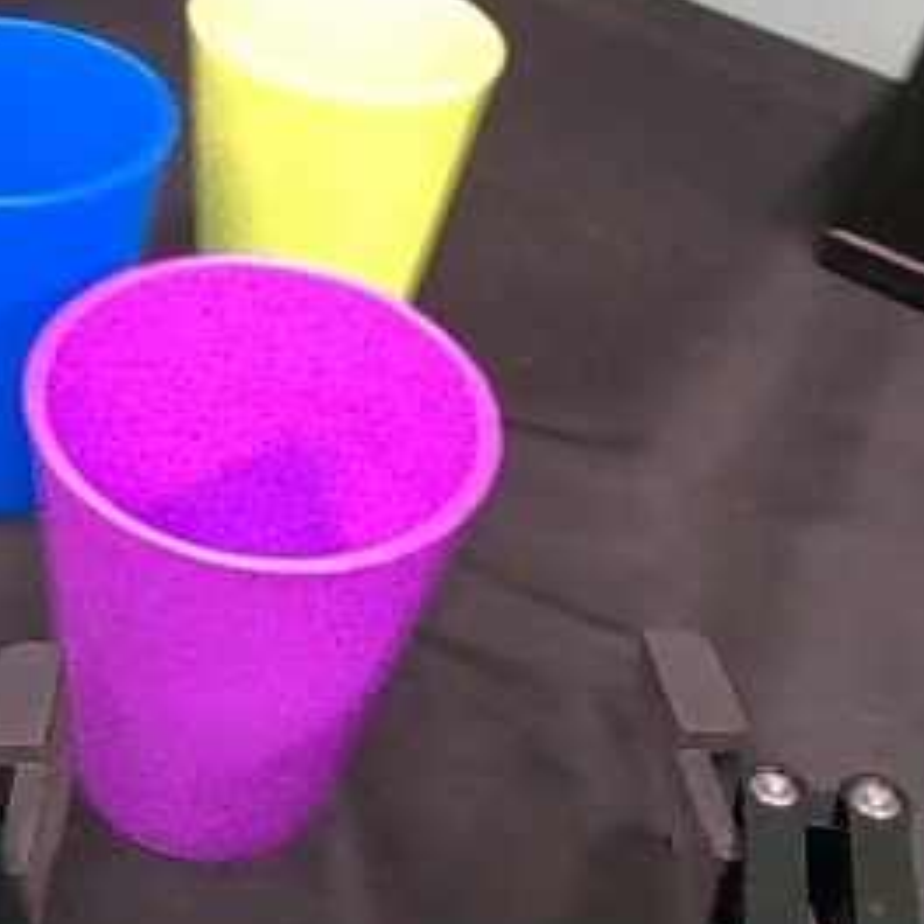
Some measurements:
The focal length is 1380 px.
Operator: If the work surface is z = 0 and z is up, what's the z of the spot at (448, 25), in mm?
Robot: About 78 millimeters.
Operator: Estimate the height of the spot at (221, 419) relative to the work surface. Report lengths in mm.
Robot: About 50 millimeters.
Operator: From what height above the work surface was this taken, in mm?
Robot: About 203 millimeters.
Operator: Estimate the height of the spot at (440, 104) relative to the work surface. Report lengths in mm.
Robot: About 81 millimeters.
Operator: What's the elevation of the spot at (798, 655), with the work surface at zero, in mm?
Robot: About 0 millimeters.
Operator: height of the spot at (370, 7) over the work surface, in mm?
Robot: About 75 millimeters.
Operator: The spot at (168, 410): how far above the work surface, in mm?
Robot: About 53 millimeters.
